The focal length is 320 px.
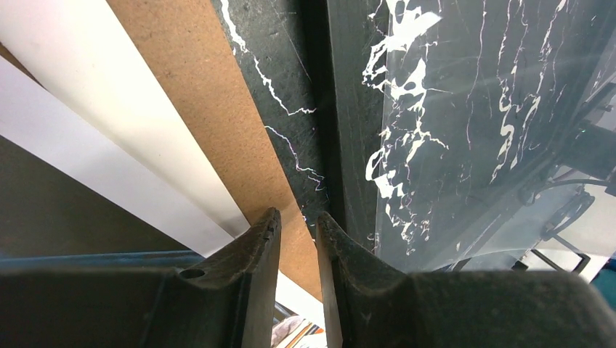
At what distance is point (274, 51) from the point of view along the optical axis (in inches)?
4.55

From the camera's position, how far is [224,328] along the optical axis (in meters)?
0.055

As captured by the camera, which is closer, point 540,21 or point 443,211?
point 540,21

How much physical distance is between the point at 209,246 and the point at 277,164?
0.048 meters

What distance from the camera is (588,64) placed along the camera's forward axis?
0.336m

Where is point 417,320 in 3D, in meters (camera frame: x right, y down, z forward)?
(0.012, 0.015, 0.033)

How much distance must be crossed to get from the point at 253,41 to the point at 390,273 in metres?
0.087

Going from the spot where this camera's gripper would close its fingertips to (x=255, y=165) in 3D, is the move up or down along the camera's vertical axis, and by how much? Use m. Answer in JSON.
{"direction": "up", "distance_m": 0.023}

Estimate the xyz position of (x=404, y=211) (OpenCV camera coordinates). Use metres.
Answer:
(0.080, 0.027, 0.248)

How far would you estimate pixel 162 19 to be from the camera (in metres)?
0.088

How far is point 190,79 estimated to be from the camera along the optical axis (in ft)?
0.331

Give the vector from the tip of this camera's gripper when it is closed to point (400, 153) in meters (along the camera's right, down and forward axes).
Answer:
(0.065, -0.033, 0.051)

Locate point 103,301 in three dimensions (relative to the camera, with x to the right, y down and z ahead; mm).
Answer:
(-20, 13, 31)

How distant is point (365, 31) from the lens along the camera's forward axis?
0.135 metres

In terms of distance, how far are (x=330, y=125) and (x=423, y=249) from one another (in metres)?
0.224

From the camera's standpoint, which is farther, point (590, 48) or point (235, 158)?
point (590, 48)

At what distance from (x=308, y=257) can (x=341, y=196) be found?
0.047 m

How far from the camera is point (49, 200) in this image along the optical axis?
9.3cm

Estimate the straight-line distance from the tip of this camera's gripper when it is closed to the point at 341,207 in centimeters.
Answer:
4.1

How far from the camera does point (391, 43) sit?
0.149 m

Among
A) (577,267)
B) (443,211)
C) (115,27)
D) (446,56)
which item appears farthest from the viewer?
(577,267)

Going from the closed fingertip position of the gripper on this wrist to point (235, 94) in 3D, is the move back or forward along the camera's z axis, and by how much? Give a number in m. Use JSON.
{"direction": "back", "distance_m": 0.036}

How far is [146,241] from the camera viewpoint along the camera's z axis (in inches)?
4.70

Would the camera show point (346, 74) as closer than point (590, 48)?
Yes

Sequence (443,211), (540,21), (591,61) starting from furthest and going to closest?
1. (591,61)
2. (443,211)
3. (540,21)

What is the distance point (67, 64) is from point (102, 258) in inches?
2.66
